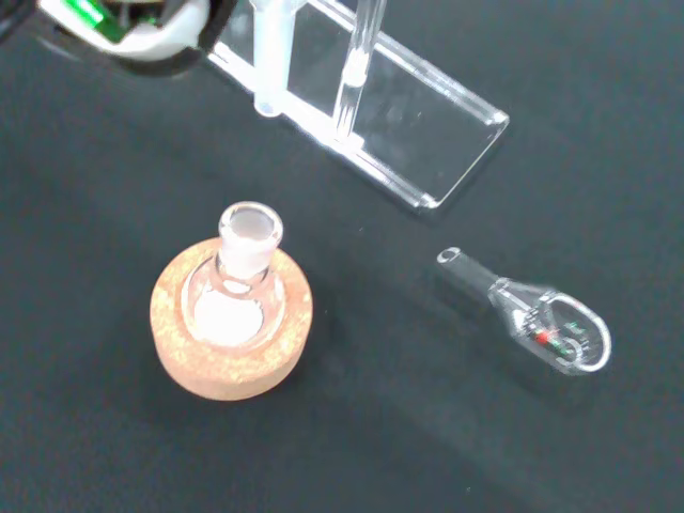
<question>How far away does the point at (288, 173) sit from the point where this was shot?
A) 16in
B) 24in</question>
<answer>A) 16in</answer>
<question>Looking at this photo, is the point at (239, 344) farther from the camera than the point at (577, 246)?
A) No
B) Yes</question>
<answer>A) No</answer>
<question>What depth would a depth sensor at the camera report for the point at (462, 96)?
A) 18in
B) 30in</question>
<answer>A) 18in</answer>
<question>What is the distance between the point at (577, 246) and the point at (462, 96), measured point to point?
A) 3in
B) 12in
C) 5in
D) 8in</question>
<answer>C) 5in</answer>
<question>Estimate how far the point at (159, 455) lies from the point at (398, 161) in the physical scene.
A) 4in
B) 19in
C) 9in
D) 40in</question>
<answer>C) 9in</answer>
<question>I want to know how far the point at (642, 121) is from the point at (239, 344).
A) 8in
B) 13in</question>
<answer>B) 13in</answer>
